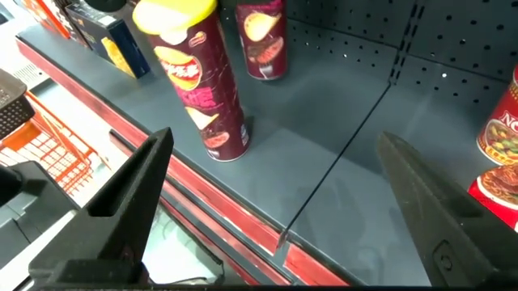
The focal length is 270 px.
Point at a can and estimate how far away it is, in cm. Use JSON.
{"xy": [261, 18], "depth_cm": 35.3}
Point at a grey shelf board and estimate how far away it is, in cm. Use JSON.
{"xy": [350, 229], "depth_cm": 30.1}
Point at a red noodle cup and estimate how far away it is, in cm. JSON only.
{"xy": [497, 141], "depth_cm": 31.8}
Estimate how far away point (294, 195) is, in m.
0.335
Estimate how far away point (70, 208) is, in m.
0.475
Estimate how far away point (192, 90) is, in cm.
26.8
